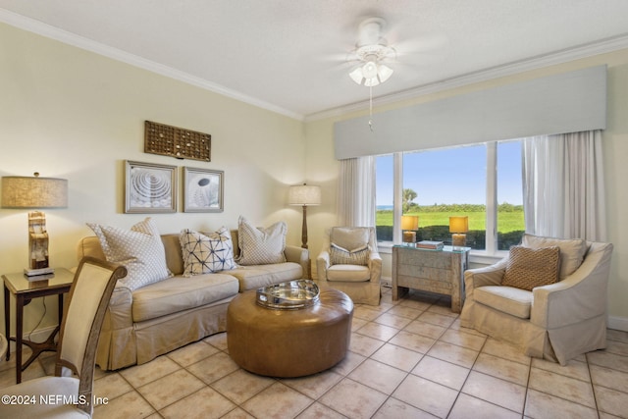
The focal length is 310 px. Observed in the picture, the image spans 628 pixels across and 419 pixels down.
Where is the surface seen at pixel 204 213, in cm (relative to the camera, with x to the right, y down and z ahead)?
(-130, 5, 364)

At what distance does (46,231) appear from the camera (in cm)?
247

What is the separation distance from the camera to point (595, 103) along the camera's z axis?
2.79 m

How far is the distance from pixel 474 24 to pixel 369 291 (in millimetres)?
2720

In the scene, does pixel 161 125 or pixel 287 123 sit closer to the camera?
pixel 161 125

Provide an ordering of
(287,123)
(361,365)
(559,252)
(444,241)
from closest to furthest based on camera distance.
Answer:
(361,365)
(559,252)
(444,241)
(287,123)

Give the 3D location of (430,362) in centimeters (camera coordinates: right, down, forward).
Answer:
(85, 112, 225)

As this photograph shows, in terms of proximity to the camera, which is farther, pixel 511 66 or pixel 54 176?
pixel 511 66

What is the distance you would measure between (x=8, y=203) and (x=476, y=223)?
171 inches

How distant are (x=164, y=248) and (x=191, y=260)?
28 cm

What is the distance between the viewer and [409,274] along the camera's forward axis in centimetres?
363

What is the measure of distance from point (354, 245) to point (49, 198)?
121 inches

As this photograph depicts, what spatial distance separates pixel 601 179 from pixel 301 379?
3.15m

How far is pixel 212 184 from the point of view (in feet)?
12.1

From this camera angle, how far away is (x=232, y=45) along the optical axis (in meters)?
2.78

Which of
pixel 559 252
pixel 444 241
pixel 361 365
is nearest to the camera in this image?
pixel 361 365

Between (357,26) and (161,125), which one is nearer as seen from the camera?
(357,26)

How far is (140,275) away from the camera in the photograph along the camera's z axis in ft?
7.98

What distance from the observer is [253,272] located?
3125 millimetres

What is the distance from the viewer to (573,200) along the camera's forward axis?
2.91m

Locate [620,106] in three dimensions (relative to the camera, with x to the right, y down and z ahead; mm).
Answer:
(2750, -924, 2746)

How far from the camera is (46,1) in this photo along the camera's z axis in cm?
219

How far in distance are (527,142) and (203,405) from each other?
3710mm
